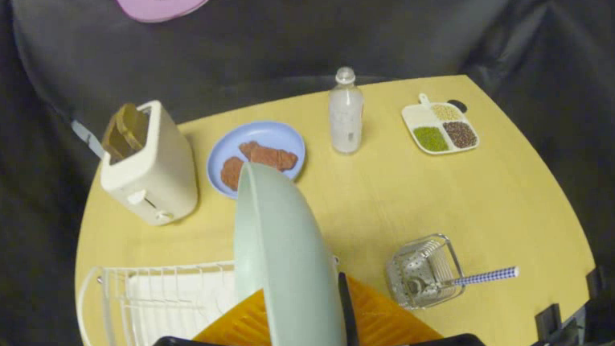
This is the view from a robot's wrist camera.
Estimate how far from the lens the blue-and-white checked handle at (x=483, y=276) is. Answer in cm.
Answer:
about 25.9 cm
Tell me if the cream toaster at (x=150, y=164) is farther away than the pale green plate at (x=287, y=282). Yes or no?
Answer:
yes
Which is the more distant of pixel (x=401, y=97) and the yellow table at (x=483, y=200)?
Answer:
pixel (x=401, y=97)
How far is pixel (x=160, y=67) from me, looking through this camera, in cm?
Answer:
about 60.6 cm
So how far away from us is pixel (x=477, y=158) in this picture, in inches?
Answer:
about 19.2 in
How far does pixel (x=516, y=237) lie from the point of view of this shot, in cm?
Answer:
about 37.4 cm
